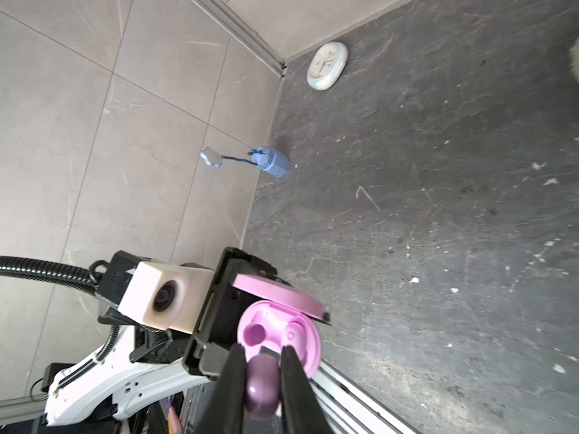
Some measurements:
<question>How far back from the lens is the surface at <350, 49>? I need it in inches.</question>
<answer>Depth: 24.2 inches.</answer>
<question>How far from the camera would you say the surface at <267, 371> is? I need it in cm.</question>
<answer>7.7 centimetres, roughly.</answer>
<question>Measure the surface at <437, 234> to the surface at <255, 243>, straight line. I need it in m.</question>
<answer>I get 0.455 metres.</answer>
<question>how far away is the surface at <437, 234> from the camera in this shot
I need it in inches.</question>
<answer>The camera is 16.0 inches from the surface at <437, 234>.</answer>
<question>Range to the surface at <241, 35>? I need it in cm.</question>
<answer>Depth: 73.7 centimetres.</answer>
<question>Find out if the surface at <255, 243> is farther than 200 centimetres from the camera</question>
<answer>No</answer>
